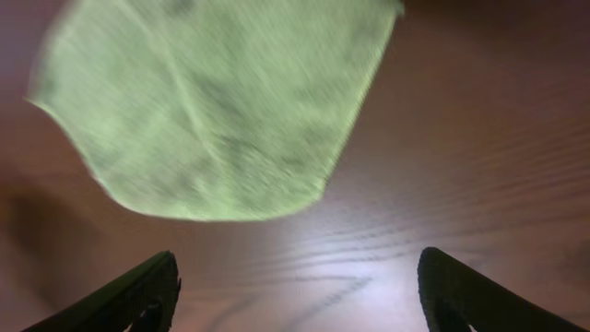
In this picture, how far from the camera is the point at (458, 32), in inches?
7.5 in.
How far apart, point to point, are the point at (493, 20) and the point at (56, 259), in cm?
50.5 cm.
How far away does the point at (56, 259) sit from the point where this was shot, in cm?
37.1 cm.
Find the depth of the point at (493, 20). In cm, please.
18.2 cm.
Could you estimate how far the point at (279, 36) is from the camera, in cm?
22.6 cm.
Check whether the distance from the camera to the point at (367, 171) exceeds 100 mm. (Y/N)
Y.
